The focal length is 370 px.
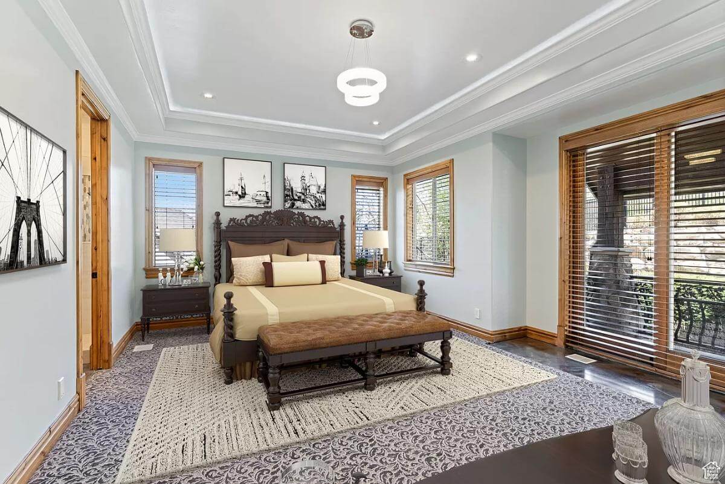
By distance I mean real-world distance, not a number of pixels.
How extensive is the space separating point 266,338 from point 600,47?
11.0ft

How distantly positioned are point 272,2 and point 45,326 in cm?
251

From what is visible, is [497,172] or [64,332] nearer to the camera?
[64,332]

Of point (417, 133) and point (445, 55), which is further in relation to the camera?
point (417, 133)

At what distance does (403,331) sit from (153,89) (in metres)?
3.28

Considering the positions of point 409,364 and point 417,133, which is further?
point 417,133

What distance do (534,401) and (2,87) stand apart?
3676 millimetres

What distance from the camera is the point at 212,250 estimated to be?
5281 mm

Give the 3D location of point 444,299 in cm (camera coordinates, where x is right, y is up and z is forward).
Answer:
(117, -82, 523)

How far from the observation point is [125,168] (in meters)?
4.33

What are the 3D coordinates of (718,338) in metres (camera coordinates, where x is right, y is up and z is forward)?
(2.87, -0.78, 2.95)

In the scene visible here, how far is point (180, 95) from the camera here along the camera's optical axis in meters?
4.12

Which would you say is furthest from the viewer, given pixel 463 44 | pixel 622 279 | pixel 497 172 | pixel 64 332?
pixel 497 172

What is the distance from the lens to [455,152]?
5020 millimetres

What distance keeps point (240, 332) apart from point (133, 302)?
266 centimetres

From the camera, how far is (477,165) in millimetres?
4633

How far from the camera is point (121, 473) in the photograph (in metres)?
1.91

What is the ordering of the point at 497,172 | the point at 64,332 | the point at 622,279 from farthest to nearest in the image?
the point at 497,172, the point at 622,279, the point at 64,332

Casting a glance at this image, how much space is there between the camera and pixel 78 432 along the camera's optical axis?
2.34 m

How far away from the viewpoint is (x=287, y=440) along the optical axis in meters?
2.22

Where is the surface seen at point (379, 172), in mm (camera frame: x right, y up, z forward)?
(291, 1222, 6414)

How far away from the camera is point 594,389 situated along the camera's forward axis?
9.87ft

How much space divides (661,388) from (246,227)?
496 cm
